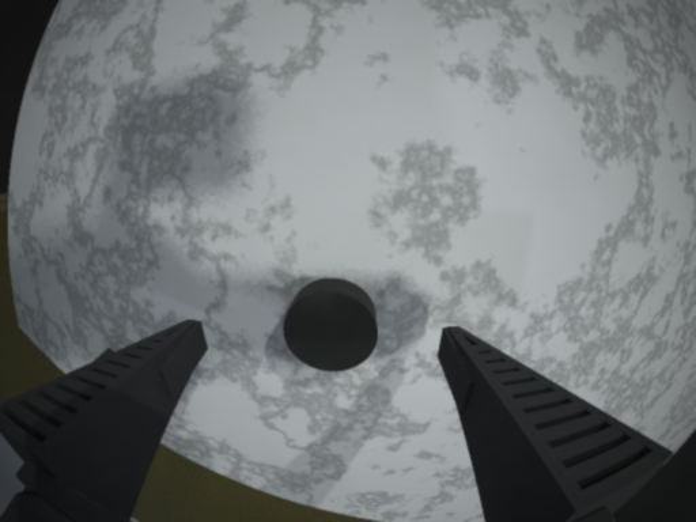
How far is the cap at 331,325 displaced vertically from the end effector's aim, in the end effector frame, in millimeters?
Up: 4 mm.
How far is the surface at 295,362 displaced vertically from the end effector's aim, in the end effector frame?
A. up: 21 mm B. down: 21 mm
B
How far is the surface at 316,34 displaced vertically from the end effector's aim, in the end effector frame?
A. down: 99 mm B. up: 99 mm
B
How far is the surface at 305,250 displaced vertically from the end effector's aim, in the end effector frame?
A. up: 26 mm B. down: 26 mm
A
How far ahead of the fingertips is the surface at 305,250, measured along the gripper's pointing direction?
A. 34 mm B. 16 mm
B
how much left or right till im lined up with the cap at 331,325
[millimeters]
Right: 4 mm.
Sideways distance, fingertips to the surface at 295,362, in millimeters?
Left: 12 mm.
